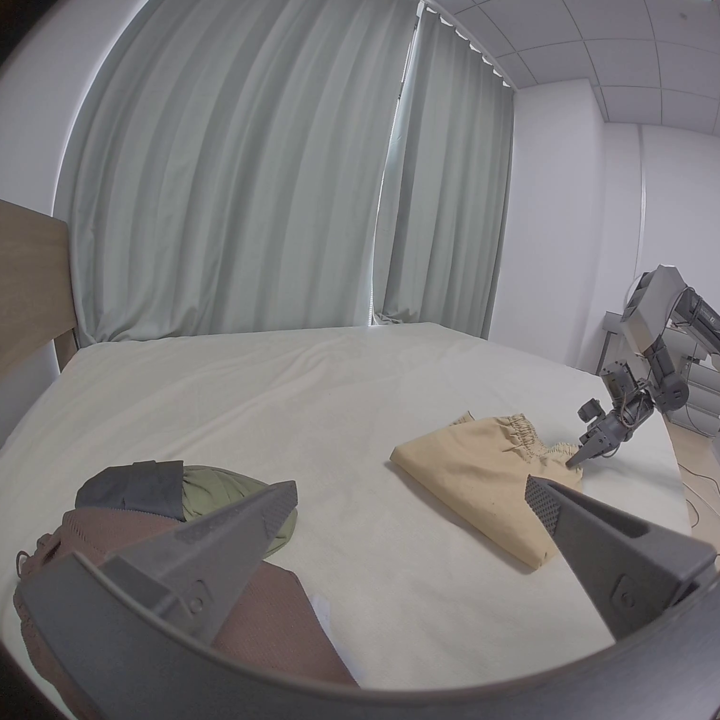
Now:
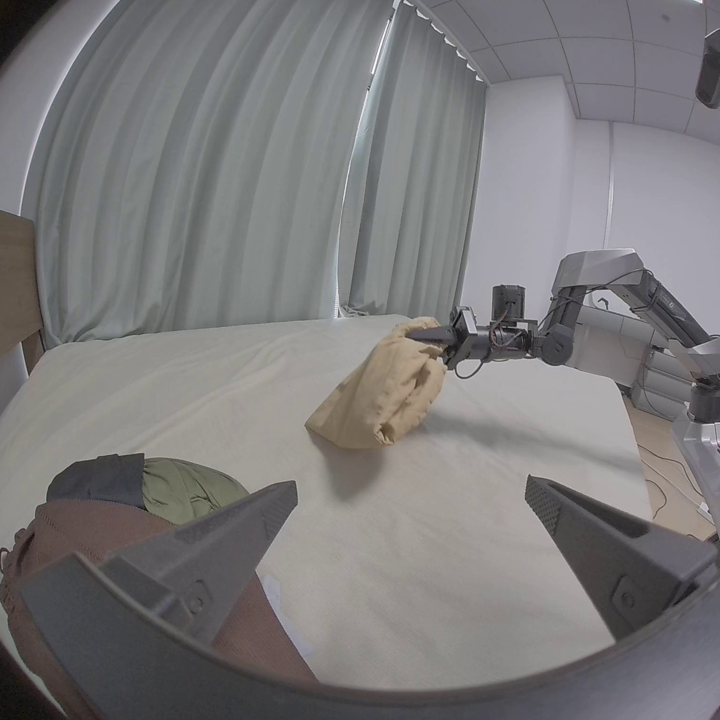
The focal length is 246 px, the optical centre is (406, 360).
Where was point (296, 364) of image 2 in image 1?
[335, 372]
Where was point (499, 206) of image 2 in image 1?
[532, 213]
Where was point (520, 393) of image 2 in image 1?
[561, 406]
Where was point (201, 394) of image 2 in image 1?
[240, 400]
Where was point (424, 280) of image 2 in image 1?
[458, 288]
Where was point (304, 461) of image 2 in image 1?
[350, 474]
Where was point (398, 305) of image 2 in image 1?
[431, 313]
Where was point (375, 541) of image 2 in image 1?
[427, 560]
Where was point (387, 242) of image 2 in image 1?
[421, 250]
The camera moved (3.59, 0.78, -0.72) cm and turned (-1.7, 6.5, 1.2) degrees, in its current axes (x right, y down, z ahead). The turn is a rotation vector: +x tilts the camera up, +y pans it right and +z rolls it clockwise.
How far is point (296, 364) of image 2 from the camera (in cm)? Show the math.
Match in image 1: (335, 372)
Lens distortion: small
With the camera's turn undone = (335, 372) rotated by (1.7, -6.5, -1.2) degrees = (304, 367)
Disparity in x = 304 - 296 = 8 px, too small to triangulate
Depth by eye ≈ 65.5 cm
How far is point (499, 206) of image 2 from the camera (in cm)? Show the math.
Match in image 1: (532, 213)
Lens distortion: too large to triangulate
Depth by eye ≈ 193.8 cm
